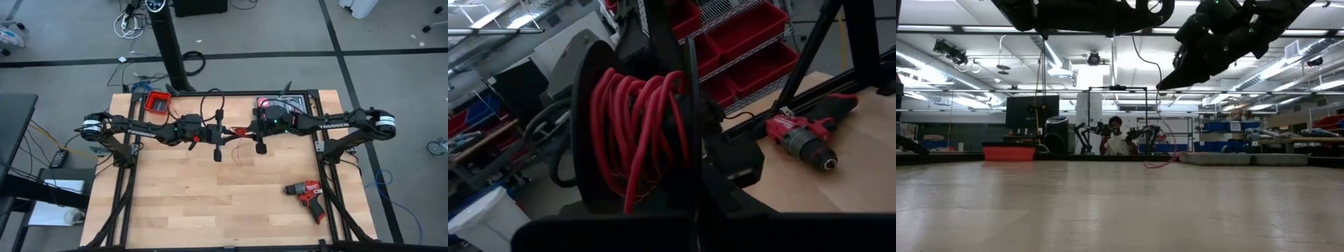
1. Need the closer of the surface at (760,11) and the spool at (599,133) to the camera.
the spool at (599,133)
2. What distance is the surface at (594,19) from the camera at? (in m) Round it.
approximately 4.5 metres
3. depth of the surface at (550,202)
(in m) Round it.
approximately 2.7 metres
4. Can you tell if the surface at (540,63) is closer to the camera than the surface at (501,98)? Reply YES or NO.
NO
5. What's the camera's distance to the surface at (511,48)? (in m) Round it.
approximately 4.6 metres
6. How far do you reckon the surface at (501,98) is from the surface at (550,202)? (in m) Round it.
approximately 2.2 metres
7. What distance separates the surface at (510,209) from the camera? (in m) Round it.
approximately 2.0 metres
